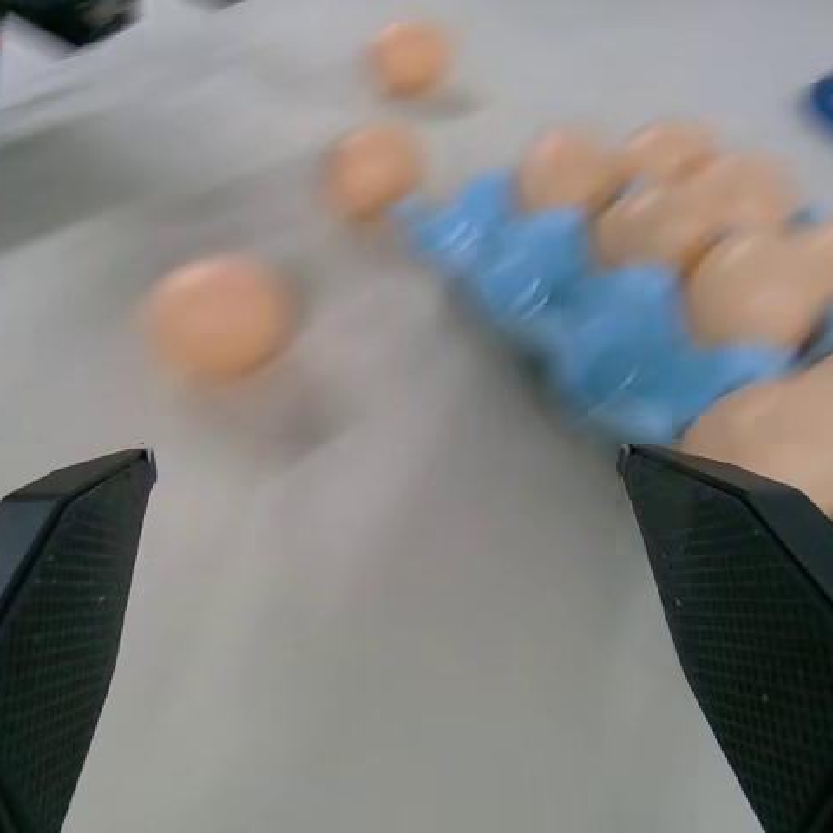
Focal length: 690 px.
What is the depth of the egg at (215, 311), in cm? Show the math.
Real size ≈ 4.3 cm
Opposite edges: (201, 259), (235, 379)
Size in the image = √((235 − 201)² + (379 − 259)²) = 125 px
Distance from the camera = focal length × real size ÷ size in the image = 690 × 4.3 ÷ 125 = 23.7 cm
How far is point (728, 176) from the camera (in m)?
0.260
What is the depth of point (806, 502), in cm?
7.4
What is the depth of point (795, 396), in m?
0.173
